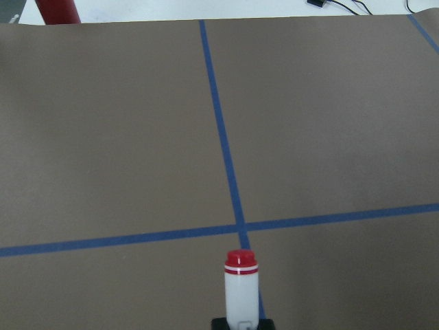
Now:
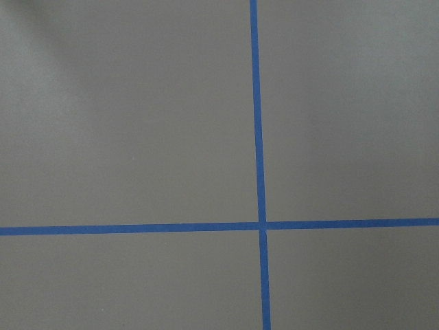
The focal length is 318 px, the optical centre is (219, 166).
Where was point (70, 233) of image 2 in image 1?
out of view
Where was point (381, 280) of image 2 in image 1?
[370, 320]
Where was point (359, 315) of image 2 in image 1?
out of view
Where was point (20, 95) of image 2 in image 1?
out of view
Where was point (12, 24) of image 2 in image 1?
out of view
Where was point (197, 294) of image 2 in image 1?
out of view
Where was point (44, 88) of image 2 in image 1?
out of view
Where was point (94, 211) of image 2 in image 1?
out of view
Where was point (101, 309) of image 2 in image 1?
out of view
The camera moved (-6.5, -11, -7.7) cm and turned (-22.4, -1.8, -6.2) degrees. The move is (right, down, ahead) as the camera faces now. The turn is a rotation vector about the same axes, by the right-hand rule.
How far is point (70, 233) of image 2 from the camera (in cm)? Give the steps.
In image 1: out of view, so can't triangulate
Depth by eye ~ 39.9 cm
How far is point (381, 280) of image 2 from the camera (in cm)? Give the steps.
In image 1: (370, 320)
Lens distortion: small
With the camera's turn undone = (370, 320) rotated by (22.4, 1.8, 6.2) degrees = (356, 200)
Shift in y = 200 - 280 = -80 px
Pixels from centre = 200 - 166 = 34 px
Depth = (focal length * move down - pixels from centre * move ahead) / shift = (318 * (-11) - 34 * (-7.7)) / (-80) = (-3498 - (-261.8)) / (-80) = -3236.2 / (-80) = 40.5 cm
